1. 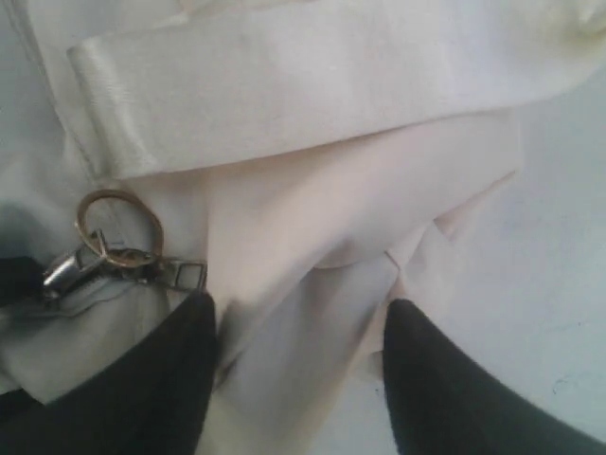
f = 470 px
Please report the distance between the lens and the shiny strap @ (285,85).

115 mm

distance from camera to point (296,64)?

115 mm

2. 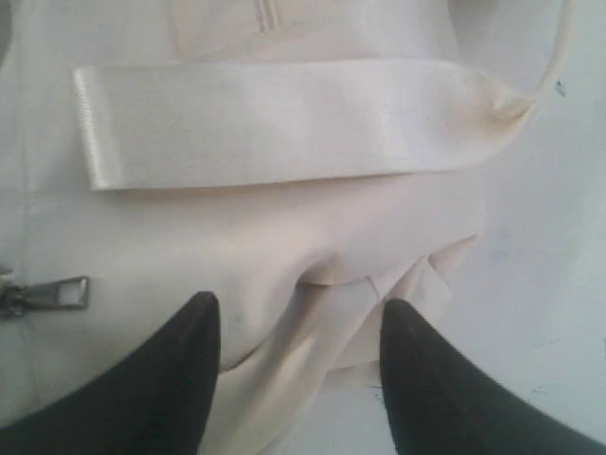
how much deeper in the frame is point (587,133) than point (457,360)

100 mm

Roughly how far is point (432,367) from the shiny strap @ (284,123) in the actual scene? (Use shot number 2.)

81 mm

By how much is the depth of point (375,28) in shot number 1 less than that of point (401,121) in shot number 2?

25 mm

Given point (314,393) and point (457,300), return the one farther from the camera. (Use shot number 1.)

Point (457,300)

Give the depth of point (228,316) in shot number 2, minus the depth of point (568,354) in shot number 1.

-29 mm

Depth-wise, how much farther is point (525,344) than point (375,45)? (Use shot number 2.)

66 mm

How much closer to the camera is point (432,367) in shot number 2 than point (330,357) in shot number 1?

40 mm

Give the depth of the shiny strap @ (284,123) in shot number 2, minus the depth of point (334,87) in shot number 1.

24 mm

